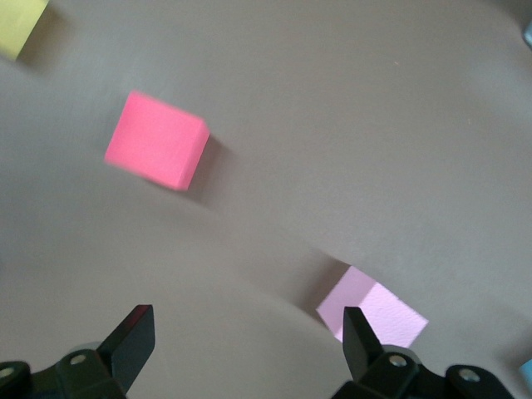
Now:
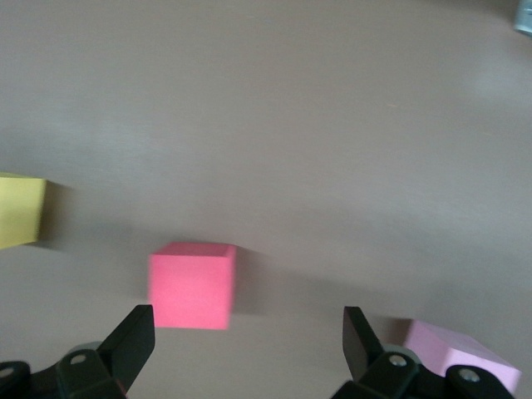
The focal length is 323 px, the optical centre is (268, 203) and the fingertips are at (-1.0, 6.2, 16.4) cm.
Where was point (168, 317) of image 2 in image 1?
[123, 155]
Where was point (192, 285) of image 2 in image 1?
[158, 134]
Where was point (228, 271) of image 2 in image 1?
[197, 133]
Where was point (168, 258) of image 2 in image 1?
[144, 103]
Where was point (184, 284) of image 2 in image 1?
[150, 131]
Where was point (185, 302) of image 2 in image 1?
[146, 148]
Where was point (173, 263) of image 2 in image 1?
[147, 109]
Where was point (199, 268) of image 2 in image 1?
[170, 120]
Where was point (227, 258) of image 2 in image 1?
[200, 121]
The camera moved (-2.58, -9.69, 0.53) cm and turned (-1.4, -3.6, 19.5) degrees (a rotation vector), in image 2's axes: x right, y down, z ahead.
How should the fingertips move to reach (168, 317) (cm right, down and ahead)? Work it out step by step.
Same point in image 1: (123, 155)
Lens distortion: small
Without the rotation = (123, 155) rotated by (1.4, 3.6, -19.5) degrees = (137, 195)
Parallax in y = 195 - 317 = -122 px
Pixels from centre = 195 - 203 = -8 px
Depth = (focal length · move down - pixels from centre · move ahead) / parallax = (323 · (-9.69) - (-8) · 0.53) / (-122) = (-3129.87 - (-4.24)) / (-122) = -3125.63 / (-122) = 25.6 cm
Right of the camera = (x - centre x) · depth / focal length = (168 - 268) · 25.6 / 323 = -7.9 cm
Down from the camera = (y - centre y) · depth / focal length = (317 - 203) · 25.6 / 323 = 9.0 cm
From the fingertips = (right, down, depth) - fingertips = (-7.9, 9.0, 25.6) - (-1.0, 6.2, 16.4) = (-6.9, 2.8, 9.2) cm
Would closing now pinch that exact spot? no
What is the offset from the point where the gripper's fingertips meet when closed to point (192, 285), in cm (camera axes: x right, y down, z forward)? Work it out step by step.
Same point in image 1: (158, 134)
Lens distortion: small
Without the rotation = (158, 134) rotated by (1.4, 3.6, -19.5) degrees = (162, 164)
Parallax in y = 164 - 285 = -121 px
Pixels from centre = 164 - 203 = -39 px
Depth = (focal length · move down - pixels from centre · move ahead) / parallax = (323 · (-9.69) - (-39) · 0.53) / (-121) = (-3129.87 - (-20.67)) / (-121) = -3109.2 / (-121) = 25.7 cm
Right of the camera = (x - centre x) · depth / focal length = (192 - 268) · 25.7 / 323 = -6.0 cm
Down from the camera = (y - centre y) · depth / focal length = (285 - 203) · 25.7 / 323 = 6.5 cm
From the fingertips = (right, down, depth) - fingertips = (-6.0, 6.5, 25.7) - (-1.0, 6.2, 16.4) = (-5.0, 0.3, 9.3) cm
Would closing now pinch that exact spot? no
